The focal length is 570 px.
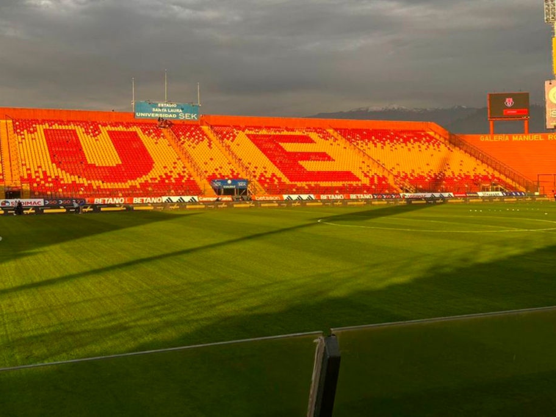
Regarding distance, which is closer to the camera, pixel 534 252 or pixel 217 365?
pixel 217 365

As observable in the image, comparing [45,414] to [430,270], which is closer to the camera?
[45,414]

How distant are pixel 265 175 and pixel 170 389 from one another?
186 feet

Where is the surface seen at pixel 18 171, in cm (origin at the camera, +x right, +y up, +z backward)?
(-2387, 337, -5223)

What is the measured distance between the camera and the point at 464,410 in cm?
442

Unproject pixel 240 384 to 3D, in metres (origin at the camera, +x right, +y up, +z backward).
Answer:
(-0.25, -1.18, -3.80)

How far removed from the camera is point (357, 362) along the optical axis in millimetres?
3639

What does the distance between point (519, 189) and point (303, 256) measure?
187ft

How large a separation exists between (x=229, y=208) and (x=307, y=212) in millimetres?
9846

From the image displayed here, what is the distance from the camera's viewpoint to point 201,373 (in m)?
3.68

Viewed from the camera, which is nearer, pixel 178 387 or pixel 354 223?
pixel 178 387

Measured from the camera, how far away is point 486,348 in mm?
4044

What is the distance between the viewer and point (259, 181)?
5920 centimetres

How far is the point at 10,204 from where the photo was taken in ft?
140

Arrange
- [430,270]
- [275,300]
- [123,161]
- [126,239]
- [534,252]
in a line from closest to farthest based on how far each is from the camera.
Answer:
[275,300] < [430,270] < [534,252] < [126,239] < [123,161]

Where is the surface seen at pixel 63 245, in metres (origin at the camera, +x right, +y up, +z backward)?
(-6.92, -1.20, -18.33)

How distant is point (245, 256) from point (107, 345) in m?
8.45

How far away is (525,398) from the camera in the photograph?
4.61 meters

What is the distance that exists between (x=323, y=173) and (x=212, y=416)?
193 ft

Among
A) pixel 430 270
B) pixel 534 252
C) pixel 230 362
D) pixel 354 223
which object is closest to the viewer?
pixel 230 362

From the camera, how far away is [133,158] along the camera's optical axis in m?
59.2

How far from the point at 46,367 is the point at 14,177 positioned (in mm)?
52984

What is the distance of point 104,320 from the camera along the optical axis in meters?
8.29
